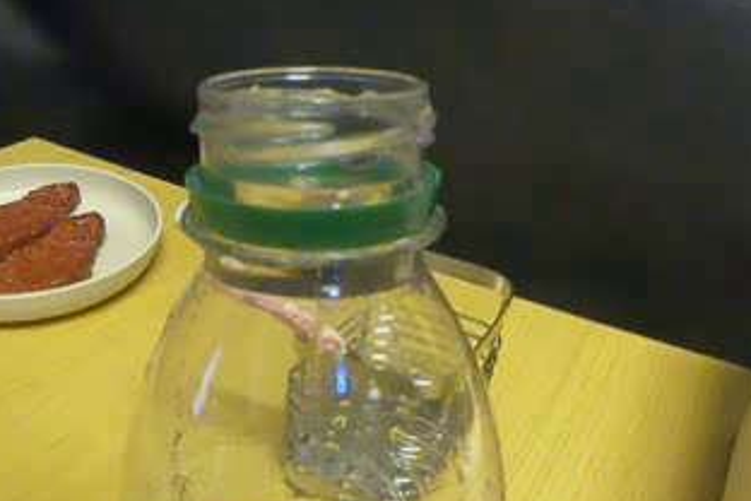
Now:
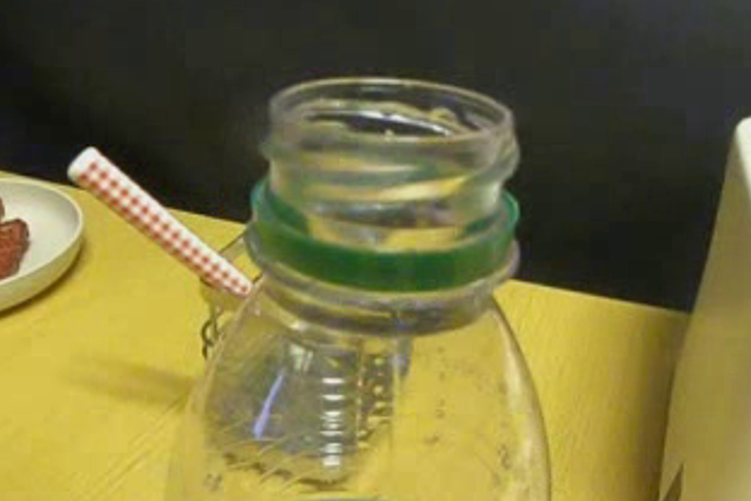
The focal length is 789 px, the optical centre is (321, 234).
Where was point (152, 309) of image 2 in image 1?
hidden
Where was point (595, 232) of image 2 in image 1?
[673, 273]
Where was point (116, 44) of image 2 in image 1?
[209, 39]
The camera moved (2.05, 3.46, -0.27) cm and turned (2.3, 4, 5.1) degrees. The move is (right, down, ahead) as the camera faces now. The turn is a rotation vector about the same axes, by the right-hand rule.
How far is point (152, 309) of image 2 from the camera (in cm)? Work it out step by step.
Same point in image 1: hidden, so can't triangulate
Depth ≈ 47.5 cm
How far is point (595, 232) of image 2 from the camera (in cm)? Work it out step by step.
Same point in image 1: (673, 273)
Lens distortion: too large to triangulate
Depth ≈ 54.7 cm
